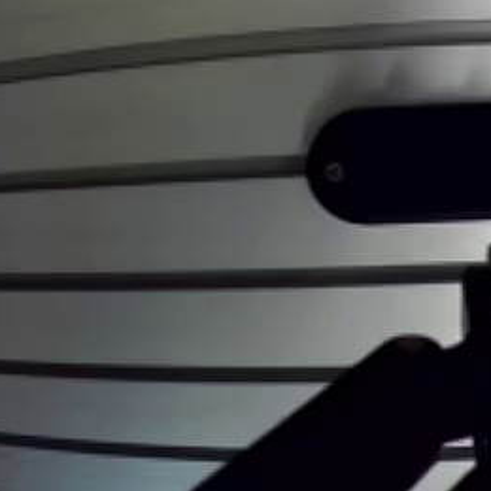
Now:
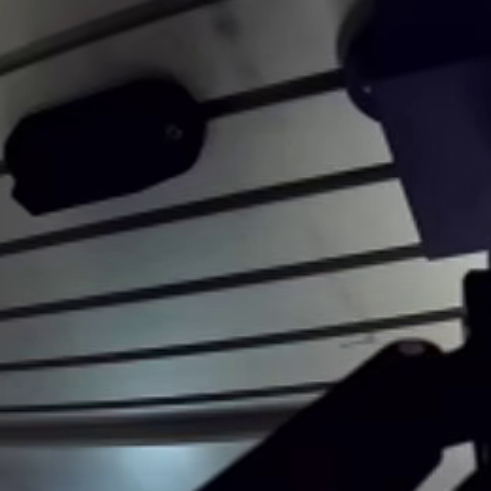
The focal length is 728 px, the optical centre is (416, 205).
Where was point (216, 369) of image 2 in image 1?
hidden
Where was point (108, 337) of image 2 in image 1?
hidden
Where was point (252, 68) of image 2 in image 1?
out of view
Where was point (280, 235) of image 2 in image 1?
out of view
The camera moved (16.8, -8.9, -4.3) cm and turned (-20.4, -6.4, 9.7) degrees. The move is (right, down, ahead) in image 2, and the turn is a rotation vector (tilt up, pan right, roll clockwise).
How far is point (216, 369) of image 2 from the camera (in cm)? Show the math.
Same point in image 1: hidden, so can't triangulate
Depth by eye ~ 41.7 cm
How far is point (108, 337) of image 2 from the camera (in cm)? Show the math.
Same point in image 1: hidden, so can't triangulate
Depth by eye ~ 40.1 cm
